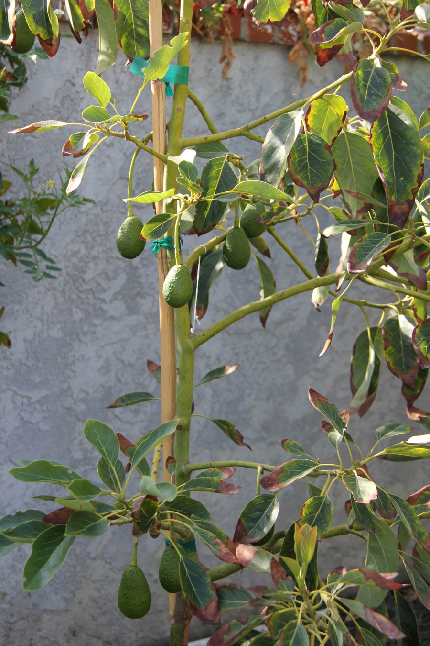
The green branch @ (263, 119) is how far from the camera in m? Use a full sentence.
The z-distance from the camera to the green branch @ (263, 119) is 1.34 meters.
Length of the green avocado @ (134, 593) in m? Use a full sentence.
The true length of the green avocado @ (134, 593), not its pixel size, is 0.08 meters.
The green leaf @ (398, 160): how wide in m? Use a full sentence.
Measured across, the green leaf @ (398, 160) comes to 0.07 meters.
Looking at the picture, what's the actual width of the green avocado @ (134, 593) in m? Use a full sentence.
The green avocado @ (134, 593) measures 0.05 meters across.
What's the span of the fruit stem @ (131, 183) along its longest direction in m? Use a full sentence.
The physical length of the fruit stem @ (131, 183) comes to roughly 0.11 meters.
